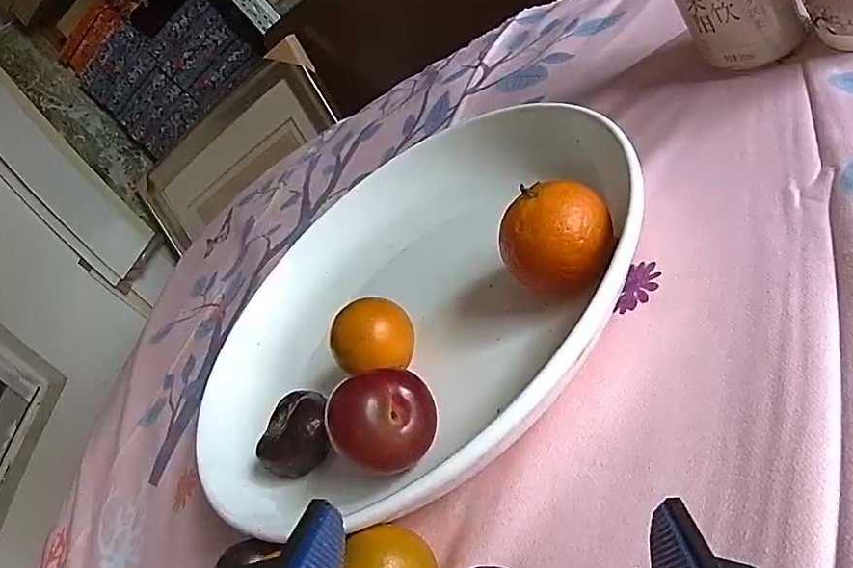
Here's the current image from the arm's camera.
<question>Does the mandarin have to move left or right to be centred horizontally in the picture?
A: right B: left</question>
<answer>B: left</answer>
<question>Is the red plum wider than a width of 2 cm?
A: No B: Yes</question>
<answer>B: Yes</answer>
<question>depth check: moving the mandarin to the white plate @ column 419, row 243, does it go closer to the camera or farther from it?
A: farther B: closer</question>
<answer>A: farther</answer>
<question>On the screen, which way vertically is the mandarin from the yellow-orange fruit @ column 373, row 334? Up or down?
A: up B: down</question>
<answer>A: up</answer>
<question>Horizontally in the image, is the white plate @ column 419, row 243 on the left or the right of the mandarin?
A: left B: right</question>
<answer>A: left</answer>
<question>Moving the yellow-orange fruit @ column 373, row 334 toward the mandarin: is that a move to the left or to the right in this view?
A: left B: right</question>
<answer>B: right</answer>
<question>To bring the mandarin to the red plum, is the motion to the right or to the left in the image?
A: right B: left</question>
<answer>B: left</answer>
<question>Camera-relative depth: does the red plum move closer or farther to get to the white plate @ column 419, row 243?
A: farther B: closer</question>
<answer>A: farther</answer>
